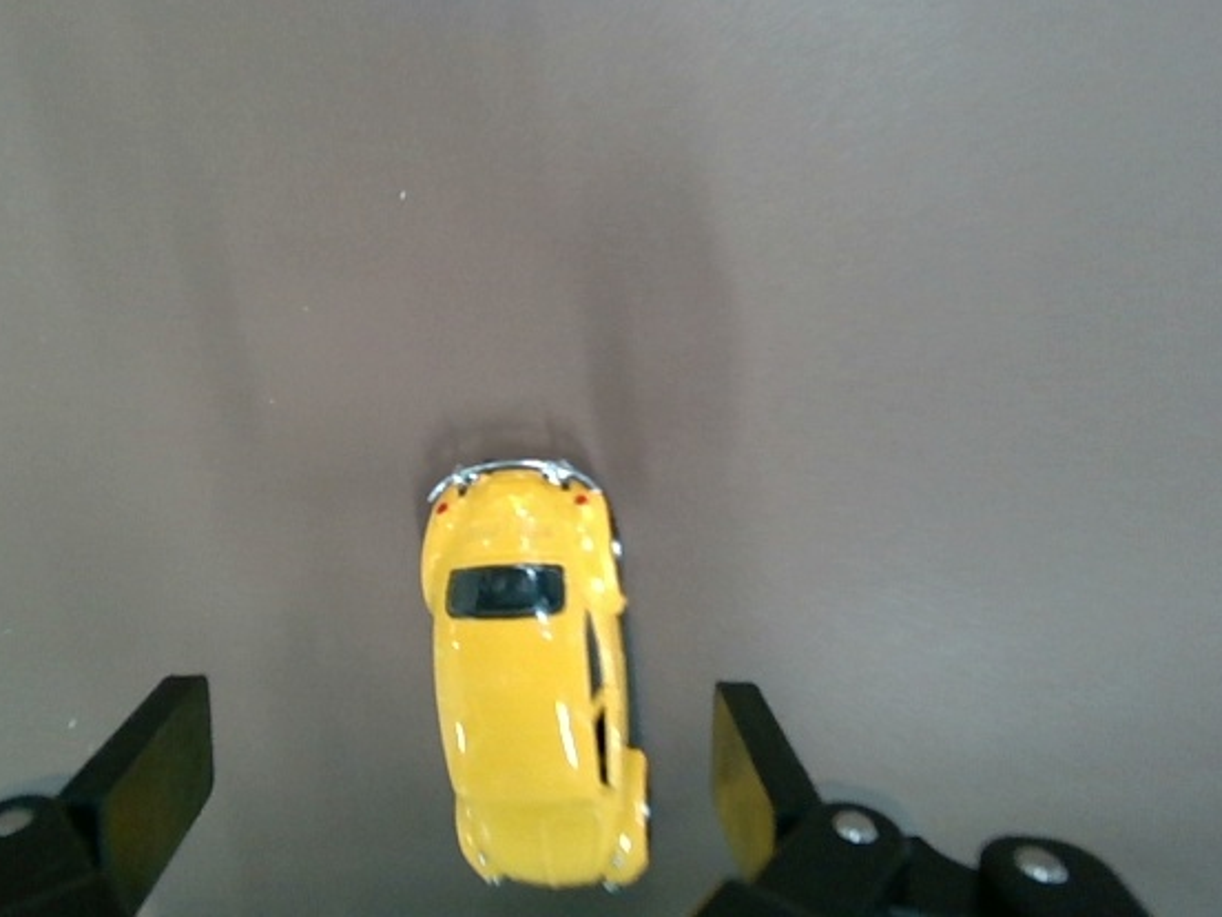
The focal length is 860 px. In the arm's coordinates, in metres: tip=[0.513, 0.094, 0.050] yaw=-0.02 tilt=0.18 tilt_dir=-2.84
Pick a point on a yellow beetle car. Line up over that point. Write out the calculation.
Yellow beetle car: pixel (523, 594)
Where the gripper would land: (486, 661)
Gap right in the image ≈ 0.007 m
Gap up in the image ≈ 0.014 m
Image right, in the arm's axes = (cos(yaw), sin(yaw)) = (cos(-0.02), sin(-0.02)) = (1.000, -0.020)
Image up, in the arm's axes = (-sin(yaw), cos(yaw)) = (0.020, 1.000)
Move = gap right × image right + gap up × image up = 0.007 × (1.000, -0.020) + 0.014 × (0.020, 1.000) = (0.007, 0.014) m
Target = tip + move = (0.513, 0.094) + (0.007, 0.014) = (0.520, 0.108) m
Length of the move = √(0.007² + 0.014²) = 0.016 m
Lined up before moving (within 0.02 m)? 0.016 < 0.02, so yes
